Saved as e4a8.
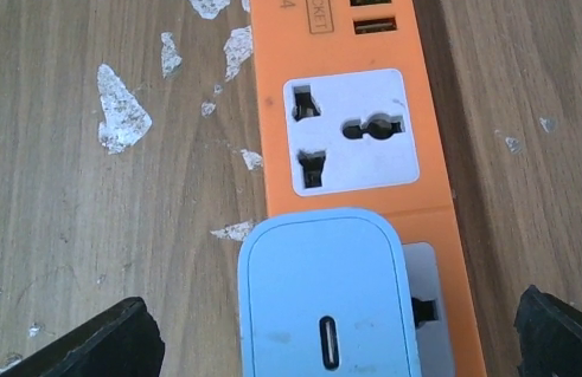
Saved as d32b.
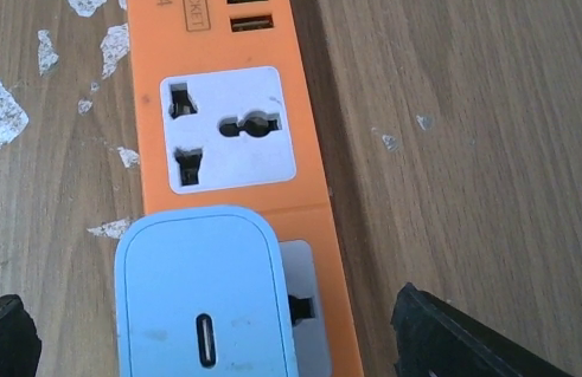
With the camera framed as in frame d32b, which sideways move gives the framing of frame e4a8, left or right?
Left
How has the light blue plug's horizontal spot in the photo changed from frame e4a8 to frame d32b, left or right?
Left
